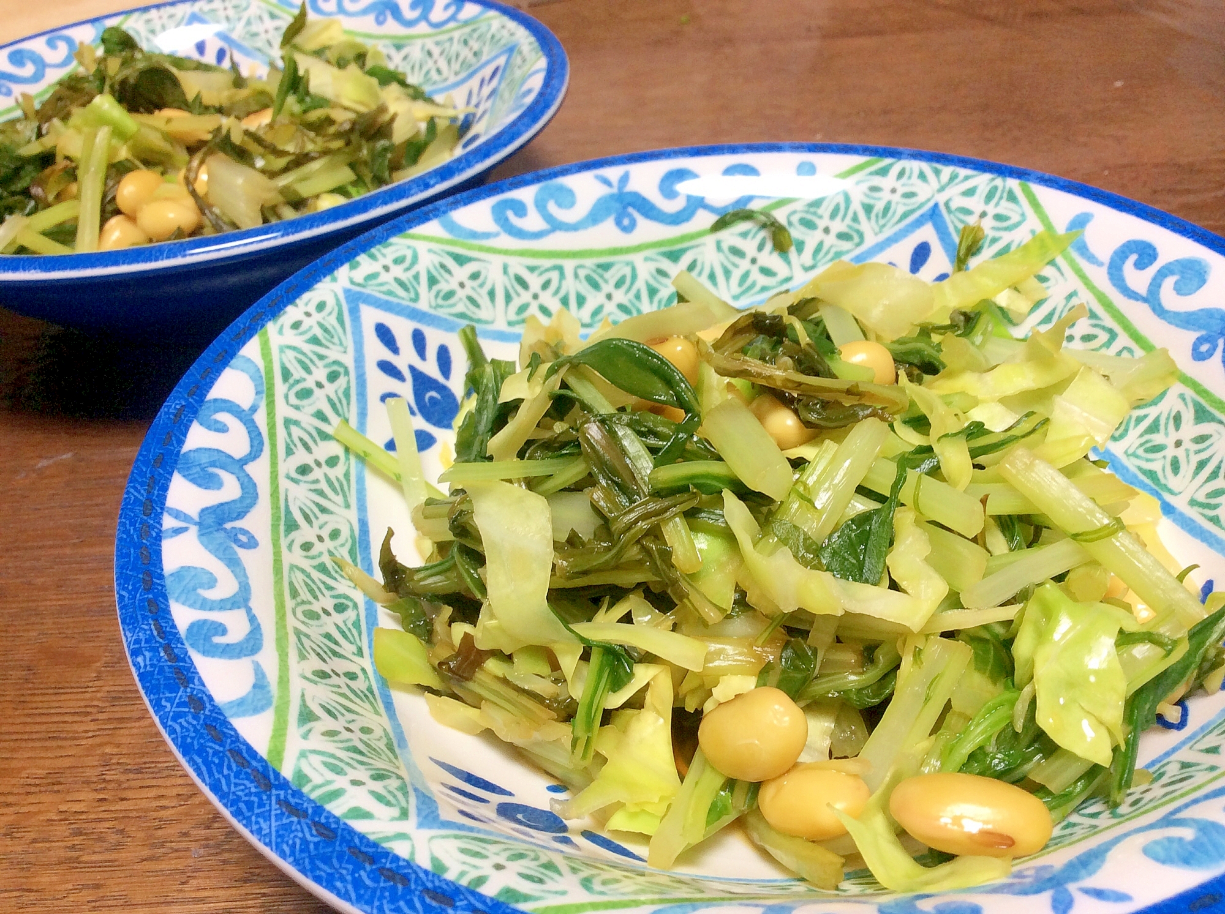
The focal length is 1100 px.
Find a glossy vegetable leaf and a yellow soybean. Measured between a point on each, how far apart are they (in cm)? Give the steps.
Glossy vegetable leaf: pixel (1074, 671), depth ≈ 13.9 cm
Yellow soybean: pixel (753, 734), depth ≈ 13.6 cm
Offset across the image ≈ 4.2 cm
Depth offset = 13.9 - 13.6 = 0.3 cm
Total distance = sqrt(offset across the image^2 + depth offset^2) = sqrt(4.2^2 + 0.3^2) = 4.2 cm
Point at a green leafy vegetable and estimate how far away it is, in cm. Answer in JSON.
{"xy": [636, 371], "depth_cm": 16.5}
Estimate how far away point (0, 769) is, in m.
0.169
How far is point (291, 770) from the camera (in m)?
0.125
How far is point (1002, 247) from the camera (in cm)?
21.0
